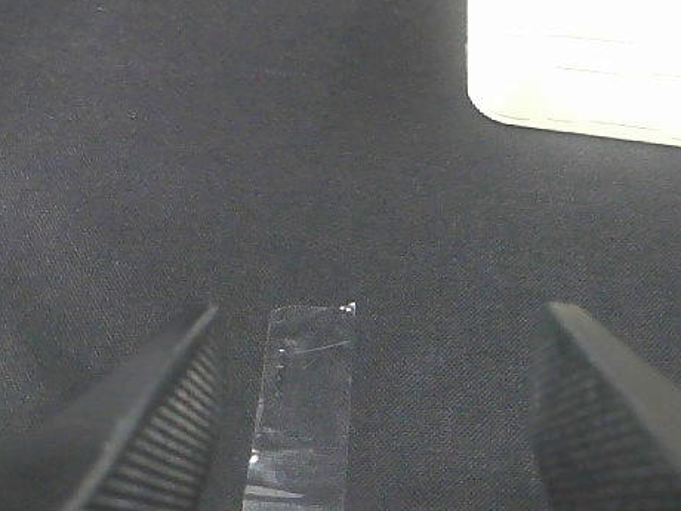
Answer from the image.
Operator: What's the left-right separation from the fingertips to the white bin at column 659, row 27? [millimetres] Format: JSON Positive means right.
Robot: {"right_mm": 149}
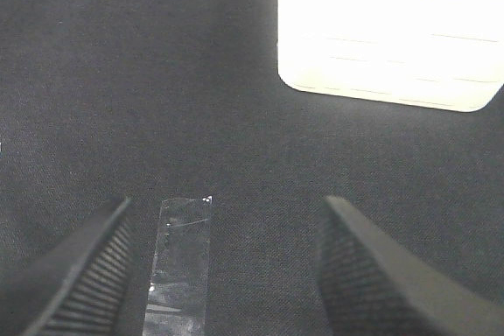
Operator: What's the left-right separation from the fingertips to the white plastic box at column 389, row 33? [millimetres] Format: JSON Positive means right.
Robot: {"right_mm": 148}
